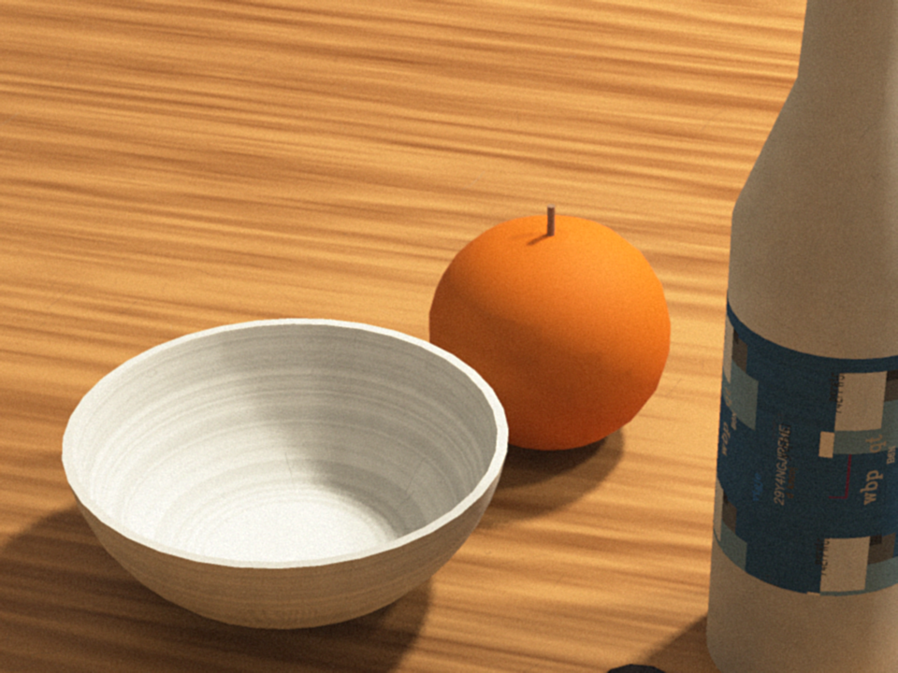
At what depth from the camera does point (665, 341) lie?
2.542ft

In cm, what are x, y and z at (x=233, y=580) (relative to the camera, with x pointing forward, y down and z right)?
(67.1, 6.6, -5.8)

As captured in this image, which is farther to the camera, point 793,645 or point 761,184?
point 793,645

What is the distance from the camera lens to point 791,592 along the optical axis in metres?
0.667

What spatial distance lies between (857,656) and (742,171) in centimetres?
31.7

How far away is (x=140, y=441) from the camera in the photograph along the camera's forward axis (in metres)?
0.755

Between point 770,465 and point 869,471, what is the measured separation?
0.084 feet

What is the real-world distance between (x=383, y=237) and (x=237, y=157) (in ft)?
0.285

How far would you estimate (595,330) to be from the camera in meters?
0.753

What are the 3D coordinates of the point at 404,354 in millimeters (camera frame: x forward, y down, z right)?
(765, 6, -14)

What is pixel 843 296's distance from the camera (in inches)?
24.27

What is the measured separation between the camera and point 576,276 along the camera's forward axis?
2.484 ft

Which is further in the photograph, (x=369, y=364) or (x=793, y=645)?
(x=369, y=364)

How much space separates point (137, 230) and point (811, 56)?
1.227 ft

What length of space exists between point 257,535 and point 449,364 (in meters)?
0.078

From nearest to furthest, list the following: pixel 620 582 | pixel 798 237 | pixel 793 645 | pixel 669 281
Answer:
pixel 798 237 → pixel 793 645 → pixel 620 582 → pixel 669 281

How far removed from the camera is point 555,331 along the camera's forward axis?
2.465 ft

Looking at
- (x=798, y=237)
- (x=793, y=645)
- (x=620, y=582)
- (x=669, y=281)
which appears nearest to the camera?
(x=798, y=237)

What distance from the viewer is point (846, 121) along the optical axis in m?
0.606

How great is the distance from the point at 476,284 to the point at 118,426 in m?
0.117

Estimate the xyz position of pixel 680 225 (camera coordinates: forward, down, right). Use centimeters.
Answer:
(92.0, -4.1, 8.6)

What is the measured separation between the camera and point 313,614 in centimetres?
68.6

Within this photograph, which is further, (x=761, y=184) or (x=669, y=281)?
(x=669, y=281)
